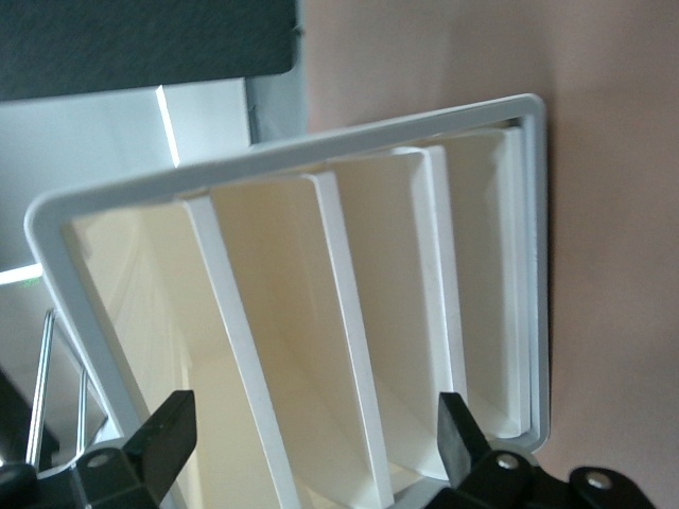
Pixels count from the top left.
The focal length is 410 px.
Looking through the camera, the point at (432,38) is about 35.1 cm away.
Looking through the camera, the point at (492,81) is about 30.4 cm away.
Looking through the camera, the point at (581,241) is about 27.0 cm away.
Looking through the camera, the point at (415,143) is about 23.9 cm away.
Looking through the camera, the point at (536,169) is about 27.2 cm away.
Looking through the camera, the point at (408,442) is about 32.7 cm away.
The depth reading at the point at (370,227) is 26.2 cm.
